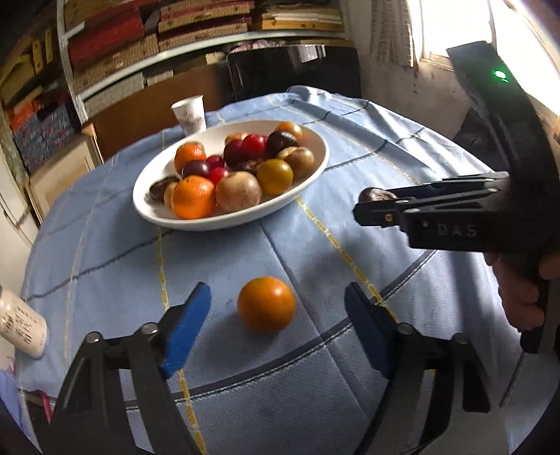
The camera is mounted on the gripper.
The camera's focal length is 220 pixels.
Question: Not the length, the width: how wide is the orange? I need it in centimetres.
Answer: 3.8

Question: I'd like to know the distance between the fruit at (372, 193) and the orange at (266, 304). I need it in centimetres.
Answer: 12.3

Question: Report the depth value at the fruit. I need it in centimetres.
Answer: 16.7

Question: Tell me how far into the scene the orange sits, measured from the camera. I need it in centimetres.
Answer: 12.2

